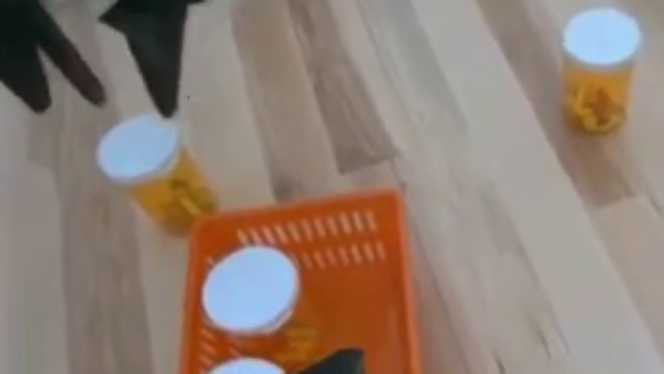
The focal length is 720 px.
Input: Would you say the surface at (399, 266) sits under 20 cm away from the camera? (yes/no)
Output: No
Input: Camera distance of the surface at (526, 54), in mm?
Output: 490
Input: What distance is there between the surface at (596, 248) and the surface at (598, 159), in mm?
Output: 64
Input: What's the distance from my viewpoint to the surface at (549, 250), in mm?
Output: 399
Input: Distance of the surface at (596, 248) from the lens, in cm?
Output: 39.2
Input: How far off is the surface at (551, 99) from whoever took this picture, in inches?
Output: 18.2
